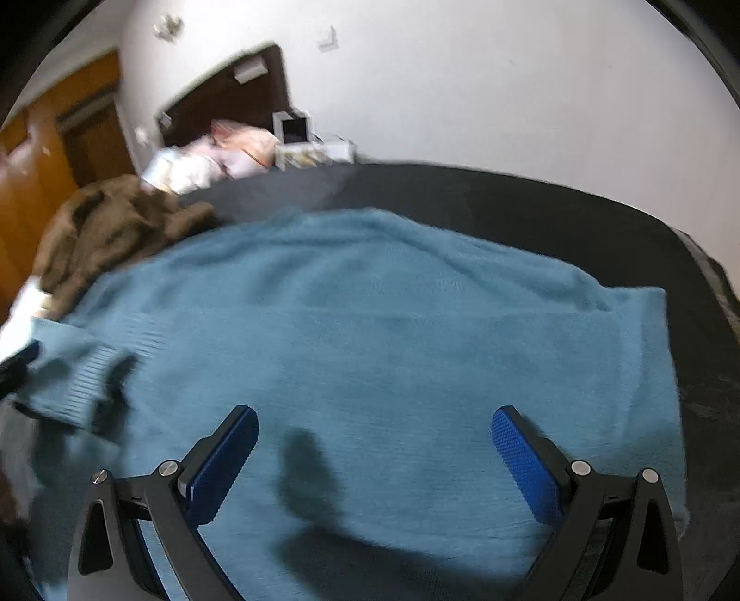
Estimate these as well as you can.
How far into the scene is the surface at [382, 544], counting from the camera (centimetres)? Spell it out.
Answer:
Nine centimetres
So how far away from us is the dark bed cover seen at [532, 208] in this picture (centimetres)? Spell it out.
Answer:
Twenty-six centimetres
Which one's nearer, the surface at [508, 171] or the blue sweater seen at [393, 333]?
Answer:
The blue sweater seen at [393, 333]
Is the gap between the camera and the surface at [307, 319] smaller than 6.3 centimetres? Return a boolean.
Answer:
False
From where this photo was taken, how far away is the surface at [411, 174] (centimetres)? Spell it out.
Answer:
Thirty-three centimetres
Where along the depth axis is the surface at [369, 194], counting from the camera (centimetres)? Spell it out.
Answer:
Thirty centimetres
